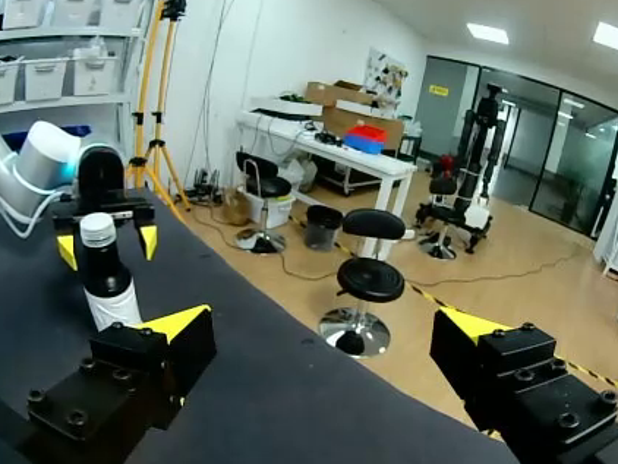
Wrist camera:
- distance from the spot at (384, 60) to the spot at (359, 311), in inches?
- 150.7in
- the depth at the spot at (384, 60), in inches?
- 152.5in
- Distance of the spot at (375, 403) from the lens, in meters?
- 0.350m
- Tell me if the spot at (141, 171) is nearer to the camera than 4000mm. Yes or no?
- yes
